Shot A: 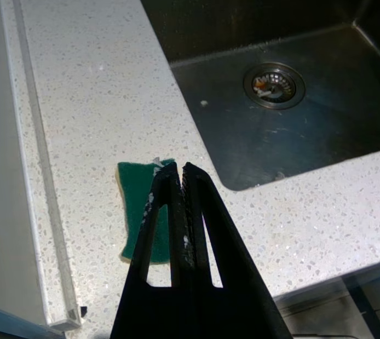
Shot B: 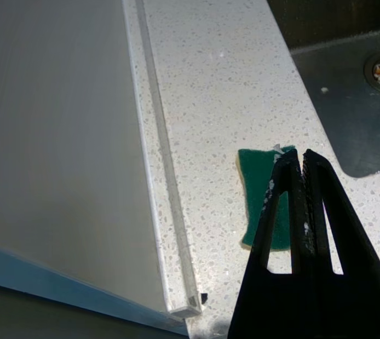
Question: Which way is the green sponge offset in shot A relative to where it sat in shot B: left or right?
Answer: left

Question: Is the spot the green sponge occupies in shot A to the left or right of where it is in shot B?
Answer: left

